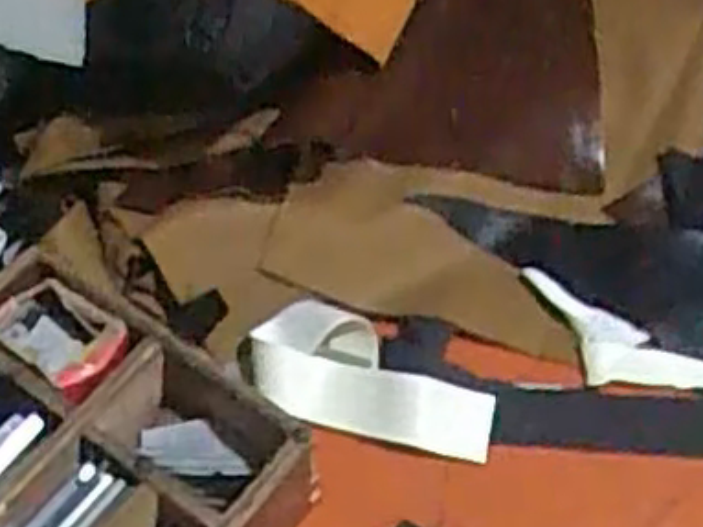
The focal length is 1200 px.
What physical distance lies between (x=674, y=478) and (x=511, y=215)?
0.660ft

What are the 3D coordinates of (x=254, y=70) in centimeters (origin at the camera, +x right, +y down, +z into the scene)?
(-6.3, -12.5, 77.3)

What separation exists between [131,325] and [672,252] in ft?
1.196

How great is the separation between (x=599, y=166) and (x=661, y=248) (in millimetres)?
92

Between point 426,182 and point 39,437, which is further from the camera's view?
point 426,182

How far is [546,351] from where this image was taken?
0.778m

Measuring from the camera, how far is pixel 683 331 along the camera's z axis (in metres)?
0.787

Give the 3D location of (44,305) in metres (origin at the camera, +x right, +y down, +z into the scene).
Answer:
(-0.186, 0.026, 0.717)

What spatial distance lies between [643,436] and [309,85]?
0.982ft

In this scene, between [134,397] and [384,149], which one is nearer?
[134,397]

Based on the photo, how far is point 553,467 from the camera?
743 mm

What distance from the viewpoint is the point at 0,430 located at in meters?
0.678

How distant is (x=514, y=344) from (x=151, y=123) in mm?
273

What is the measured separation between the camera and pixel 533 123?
83.2cm

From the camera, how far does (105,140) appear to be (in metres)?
0.782

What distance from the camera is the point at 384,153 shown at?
0.822 meters

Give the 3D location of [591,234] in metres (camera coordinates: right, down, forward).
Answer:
(0.161, -0.021, 0.834)

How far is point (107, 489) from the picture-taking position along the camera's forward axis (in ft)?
2.115

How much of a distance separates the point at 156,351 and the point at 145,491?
8.6cm

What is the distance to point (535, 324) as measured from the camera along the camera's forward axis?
0.787 meters
